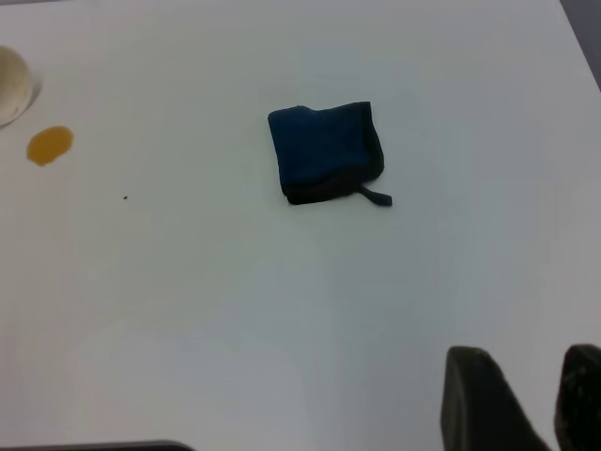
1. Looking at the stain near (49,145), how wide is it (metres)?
about 0.053 m
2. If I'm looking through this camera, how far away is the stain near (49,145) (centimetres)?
about 62.5 cm
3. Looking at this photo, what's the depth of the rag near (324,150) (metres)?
about 0.585 m
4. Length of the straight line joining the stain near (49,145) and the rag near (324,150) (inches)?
about 11.8 in
